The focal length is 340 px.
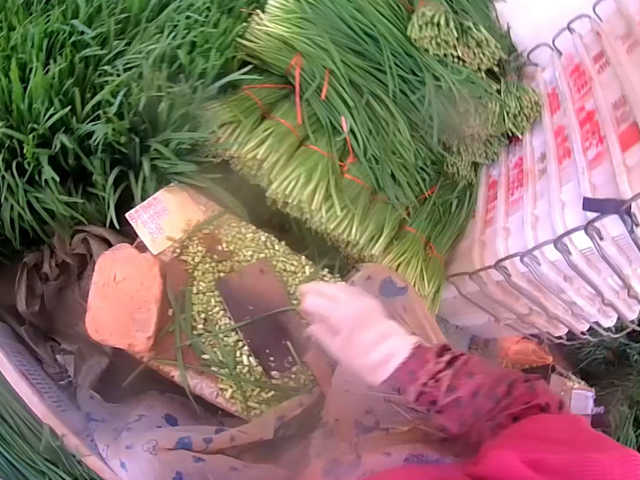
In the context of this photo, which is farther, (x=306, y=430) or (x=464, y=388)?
(x=306, y=430)

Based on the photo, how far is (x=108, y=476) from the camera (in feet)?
1.05

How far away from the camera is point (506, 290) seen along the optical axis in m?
0.73

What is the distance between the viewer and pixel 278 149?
65.0cm

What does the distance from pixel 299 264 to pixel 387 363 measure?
295mm

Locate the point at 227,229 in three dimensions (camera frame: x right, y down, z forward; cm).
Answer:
(-16.8, -1.9, 60.8)

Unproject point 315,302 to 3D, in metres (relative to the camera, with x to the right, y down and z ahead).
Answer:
(-0.006, 0.077, 0.417)

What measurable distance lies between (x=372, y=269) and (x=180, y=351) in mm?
345

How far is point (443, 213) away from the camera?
0.84m

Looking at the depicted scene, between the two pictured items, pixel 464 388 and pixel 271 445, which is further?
pixel 271 445

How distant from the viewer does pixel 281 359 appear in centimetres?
55.6

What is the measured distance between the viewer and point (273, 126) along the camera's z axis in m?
0.64

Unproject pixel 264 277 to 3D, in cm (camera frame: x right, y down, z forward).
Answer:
(-9.9, 6.7, 60.1)

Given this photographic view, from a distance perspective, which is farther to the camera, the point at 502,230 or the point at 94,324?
the point at 502,230

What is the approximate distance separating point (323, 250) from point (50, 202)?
580mm

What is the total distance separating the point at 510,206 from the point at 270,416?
0.67 m

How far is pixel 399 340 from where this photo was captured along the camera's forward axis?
1.268 ft

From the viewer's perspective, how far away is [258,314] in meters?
0.57

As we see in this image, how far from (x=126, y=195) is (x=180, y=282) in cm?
22.4

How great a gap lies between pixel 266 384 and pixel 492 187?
736 mm

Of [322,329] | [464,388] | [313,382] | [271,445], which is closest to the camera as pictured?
[464,388]

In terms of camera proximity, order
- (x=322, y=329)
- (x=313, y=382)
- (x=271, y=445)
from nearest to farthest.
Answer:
(x=322, y=329) → (x=271, y=445) → (x=313, y=382)

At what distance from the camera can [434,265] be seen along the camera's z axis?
808mm
